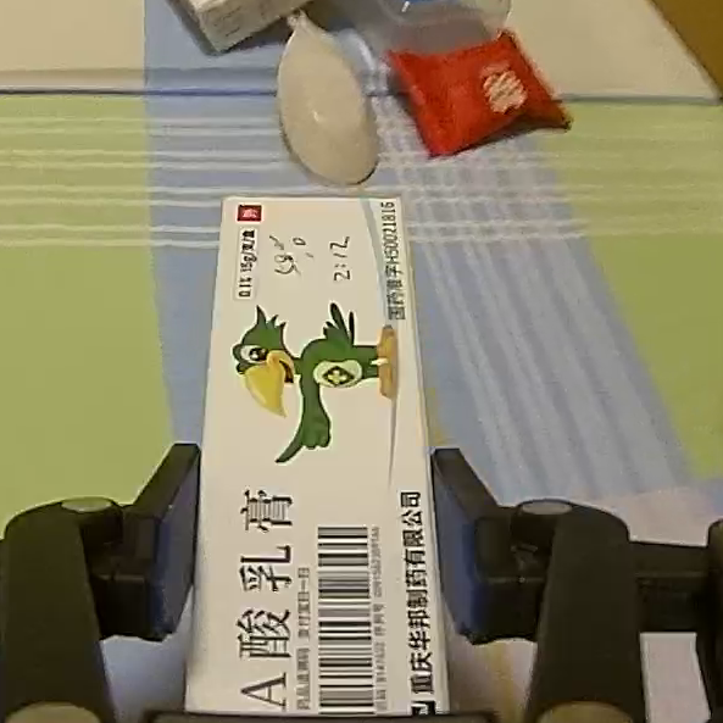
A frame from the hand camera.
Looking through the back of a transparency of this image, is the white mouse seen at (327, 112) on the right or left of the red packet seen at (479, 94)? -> Right
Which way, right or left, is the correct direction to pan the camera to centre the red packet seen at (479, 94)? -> Right
